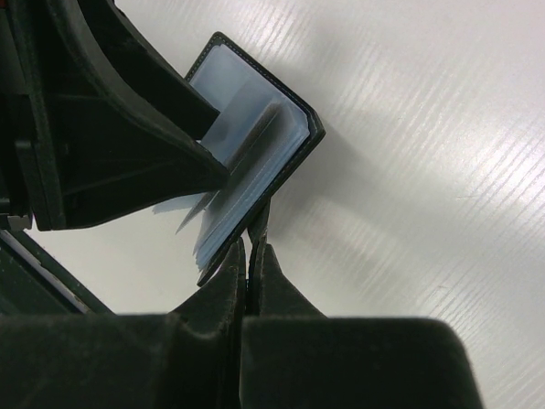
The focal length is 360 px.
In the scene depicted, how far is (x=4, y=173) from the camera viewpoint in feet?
0.391

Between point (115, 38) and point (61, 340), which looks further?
point (115, 38)

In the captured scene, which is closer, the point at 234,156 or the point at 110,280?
the point at 234,156

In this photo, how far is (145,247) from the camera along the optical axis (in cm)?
28.4

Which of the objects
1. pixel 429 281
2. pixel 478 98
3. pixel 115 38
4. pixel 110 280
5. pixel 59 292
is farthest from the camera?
pixel 59 292

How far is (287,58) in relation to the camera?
0.225 m

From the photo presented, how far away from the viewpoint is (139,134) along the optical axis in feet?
0.443

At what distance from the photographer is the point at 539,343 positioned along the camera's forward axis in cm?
20.2

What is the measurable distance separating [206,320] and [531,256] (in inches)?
7.86

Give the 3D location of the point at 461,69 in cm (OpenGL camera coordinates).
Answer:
(10.3, 7.4, -19.5)

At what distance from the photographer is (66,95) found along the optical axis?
11.0 centimetres

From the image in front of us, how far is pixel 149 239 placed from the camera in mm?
281

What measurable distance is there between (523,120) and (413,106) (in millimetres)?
56

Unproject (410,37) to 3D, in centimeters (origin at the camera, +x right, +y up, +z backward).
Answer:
(7.8, 9.4, -20.1)

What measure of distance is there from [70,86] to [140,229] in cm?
18.9

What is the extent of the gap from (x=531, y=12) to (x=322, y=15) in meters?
0.108

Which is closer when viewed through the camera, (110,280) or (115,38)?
(115,38)

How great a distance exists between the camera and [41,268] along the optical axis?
1.099ft

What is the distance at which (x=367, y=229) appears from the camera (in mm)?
224

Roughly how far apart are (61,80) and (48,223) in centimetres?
6.1

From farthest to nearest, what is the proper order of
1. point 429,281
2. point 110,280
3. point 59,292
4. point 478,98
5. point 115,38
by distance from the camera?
point 59,292
point 110,280
point 429,281
point 478,98
point 115,38

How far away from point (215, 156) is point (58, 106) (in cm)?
11.3

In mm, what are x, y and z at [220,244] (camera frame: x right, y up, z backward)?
(-26, -20, -183)
